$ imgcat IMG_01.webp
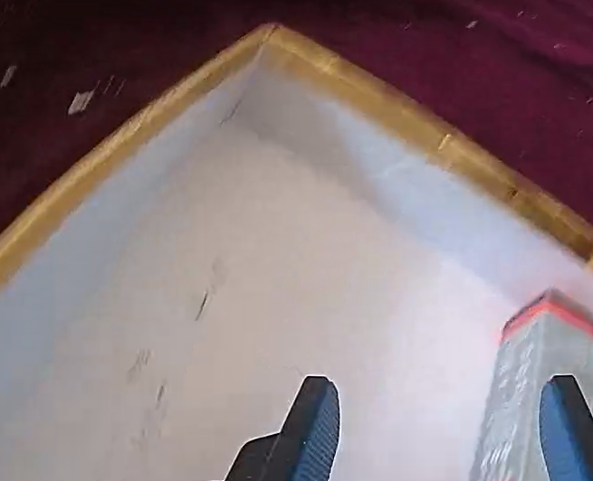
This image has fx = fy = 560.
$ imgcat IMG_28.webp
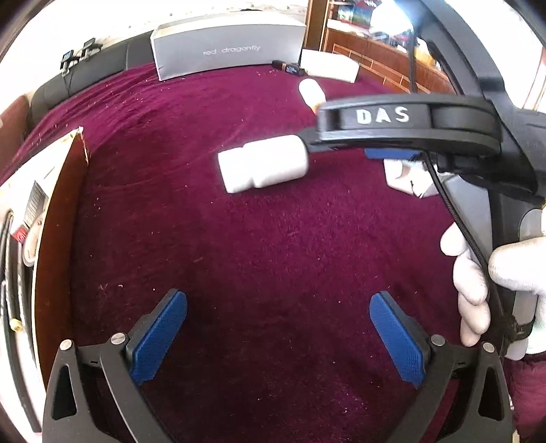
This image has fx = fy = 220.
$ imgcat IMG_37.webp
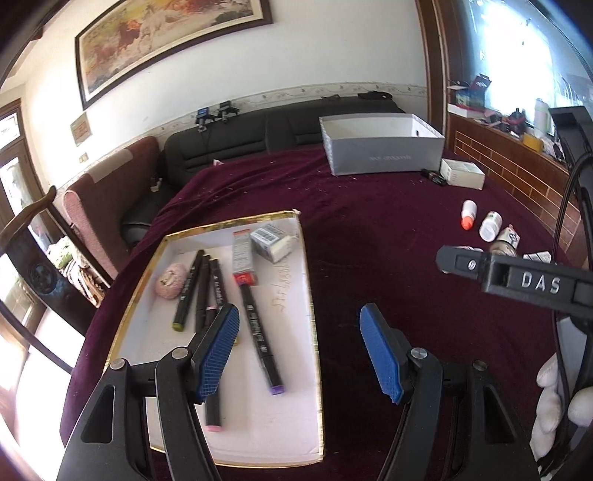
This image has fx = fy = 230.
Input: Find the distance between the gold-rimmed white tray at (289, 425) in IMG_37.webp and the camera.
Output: Approx. 6.0 inches
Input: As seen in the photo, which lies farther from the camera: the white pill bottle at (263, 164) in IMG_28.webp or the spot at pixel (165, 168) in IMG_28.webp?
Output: The spot at pixel (165, 168) in IMG_28.webp
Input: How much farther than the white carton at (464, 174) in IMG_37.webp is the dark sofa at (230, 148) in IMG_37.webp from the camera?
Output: Approx. 38.4 inches
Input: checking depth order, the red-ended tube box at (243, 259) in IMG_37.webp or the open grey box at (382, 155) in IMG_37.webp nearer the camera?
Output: The red-ended tube box
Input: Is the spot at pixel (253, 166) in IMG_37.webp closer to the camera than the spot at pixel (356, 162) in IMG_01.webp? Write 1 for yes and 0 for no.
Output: 0
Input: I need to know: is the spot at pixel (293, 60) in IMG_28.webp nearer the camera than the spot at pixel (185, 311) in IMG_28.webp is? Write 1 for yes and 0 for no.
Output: 0
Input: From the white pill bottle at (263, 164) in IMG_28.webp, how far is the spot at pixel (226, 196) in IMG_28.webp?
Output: Approx. 1.4 inches
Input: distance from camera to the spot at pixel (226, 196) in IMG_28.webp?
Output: Approx. 6.0 inches
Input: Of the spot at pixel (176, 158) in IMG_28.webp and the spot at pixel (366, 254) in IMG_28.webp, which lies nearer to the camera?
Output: The spot at pixel (366, 254) in IMG_28.webp
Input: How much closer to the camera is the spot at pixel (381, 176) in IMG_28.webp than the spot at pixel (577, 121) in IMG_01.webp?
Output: 4.4 inches
